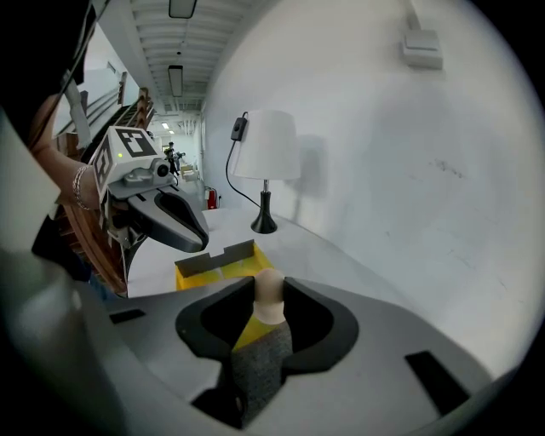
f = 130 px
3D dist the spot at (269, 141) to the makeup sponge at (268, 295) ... 301 mm
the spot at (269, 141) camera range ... 278 mm
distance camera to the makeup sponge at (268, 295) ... 104 mm
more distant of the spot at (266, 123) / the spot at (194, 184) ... The spot at (194, 184)
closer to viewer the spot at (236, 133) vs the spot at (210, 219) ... The spot at (236, 133)
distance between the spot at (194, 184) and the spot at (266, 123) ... 4131 mm
